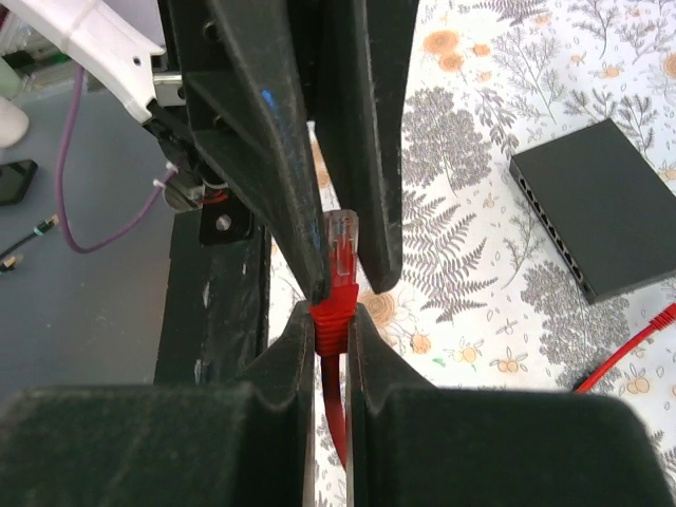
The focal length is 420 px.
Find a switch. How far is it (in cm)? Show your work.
Position in the image: (597, 206)
Edges: (563, 136), (651, 282)
Span in the image = √((651 - 563)² + (282 - 136)²) = 170 px
Actual span ≈ 15.8 cm
Depth = focal length × actual span / span in the image = 420 × 15.8 / 170 = 39.0 cm
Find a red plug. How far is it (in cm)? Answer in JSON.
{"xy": [340, 248], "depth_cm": 11.6}
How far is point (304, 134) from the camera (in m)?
0.098
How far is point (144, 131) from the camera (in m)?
0.626
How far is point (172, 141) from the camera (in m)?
0.415
